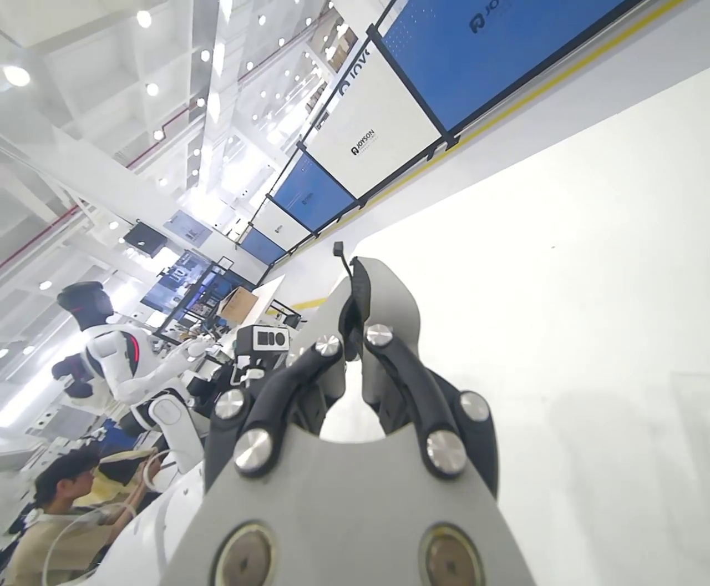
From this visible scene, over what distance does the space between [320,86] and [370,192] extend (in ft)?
12.249

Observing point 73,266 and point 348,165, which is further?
point 73,266

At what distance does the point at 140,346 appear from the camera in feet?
4.656

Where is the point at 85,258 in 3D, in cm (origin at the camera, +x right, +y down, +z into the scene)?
(-471.8, -35.8, 423.7)

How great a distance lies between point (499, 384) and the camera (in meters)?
0.256

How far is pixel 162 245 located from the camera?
4486 millimetres

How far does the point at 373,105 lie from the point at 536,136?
1.330m

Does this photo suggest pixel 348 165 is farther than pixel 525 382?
Yes

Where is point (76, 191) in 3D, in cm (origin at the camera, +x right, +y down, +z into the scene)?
(-417.4, -130.6, 362.6)

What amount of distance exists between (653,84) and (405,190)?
1.500 meters

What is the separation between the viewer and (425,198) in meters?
1.963

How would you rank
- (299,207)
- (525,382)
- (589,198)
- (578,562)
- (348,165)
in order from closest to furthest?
1. (578,562)
2. (525,382)
3. (589,198)
4. (348,165)
5. (299,207)

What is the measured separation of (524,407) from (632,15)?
7.687 feet

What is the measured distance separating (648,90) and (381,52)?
160.0 centimetres

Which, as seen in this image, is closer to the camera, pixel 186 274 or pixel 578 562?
pixel 578 562

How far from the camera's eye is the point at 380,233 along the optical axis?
716 mm

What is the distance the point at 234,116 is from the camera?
192.69 inches

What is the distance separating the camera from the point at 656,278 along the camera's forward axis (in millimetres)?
214

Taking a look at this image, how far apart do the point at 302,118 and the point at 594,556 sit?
20.773 feet

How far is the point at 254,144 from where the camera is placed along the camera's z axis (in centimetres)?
513.9

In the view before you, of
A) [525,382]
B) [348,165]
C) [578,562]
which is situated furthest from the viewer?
[348,165]

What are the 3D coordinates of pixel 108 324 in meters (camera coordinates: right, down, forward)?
(-1.398, 0.253, 1.374)

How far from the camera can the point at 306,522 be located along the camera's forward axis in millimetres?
48
